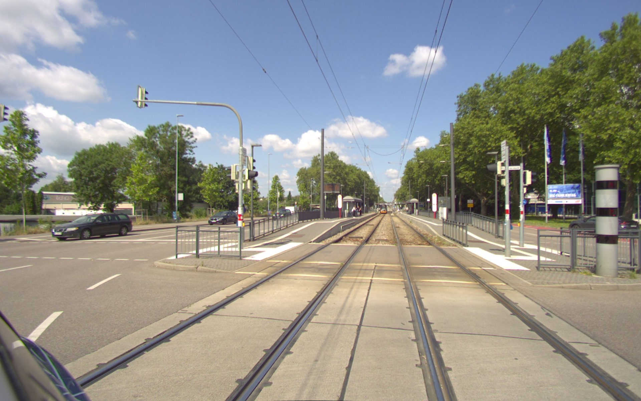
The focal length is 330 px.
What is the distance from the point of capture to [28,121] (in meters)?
23.8

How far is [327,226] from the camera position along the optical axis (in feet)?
73.1

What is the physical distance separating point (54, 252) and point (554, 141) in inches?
2020

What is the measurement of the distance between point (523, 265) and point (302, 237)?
1037cm

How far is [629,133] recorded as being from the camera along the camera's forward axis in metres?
28.6

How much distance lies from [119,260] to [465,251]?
38.6ft

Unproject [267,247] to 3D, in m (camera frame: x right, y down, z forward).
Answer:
(-1.94, 1.86, 13.32)

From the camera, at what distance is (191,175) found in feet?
202

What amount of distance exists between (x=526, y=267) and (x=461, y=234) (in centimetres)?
589

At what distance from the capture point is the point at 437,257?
10.5m

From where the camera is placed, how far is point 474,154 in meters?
44.1

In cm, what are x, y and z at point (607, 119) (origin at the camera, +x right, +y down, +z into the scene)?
(2627, -699, 2999)

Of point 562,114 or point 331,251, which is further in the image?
point 562,114

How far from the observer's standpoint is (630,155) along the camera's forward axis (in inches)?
1118

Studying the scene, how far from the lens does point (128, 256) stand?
1162 centimetres

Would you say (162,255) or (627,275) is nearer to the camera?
(627,275)

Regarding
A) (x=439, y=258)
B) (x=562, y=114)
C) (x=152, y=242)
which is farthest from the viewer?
(x=562, y=114)

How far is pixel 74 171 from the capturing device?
55.3 metres

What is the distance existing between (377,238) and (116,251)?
1291 cm

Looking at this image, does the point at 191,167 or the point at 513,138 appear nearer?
the point at 513,138

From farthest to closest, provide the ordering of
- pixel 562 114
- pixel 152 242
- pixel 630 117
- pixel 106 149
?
pixel 106 149 > pixel 562 114 > pixel 630 117 > pixel 152 242

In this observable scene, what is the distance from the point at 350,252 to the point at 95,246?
39.5ft

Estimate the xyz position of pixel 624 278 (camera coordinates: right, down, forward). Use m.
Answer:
(6.44, 1.59, 6.94)
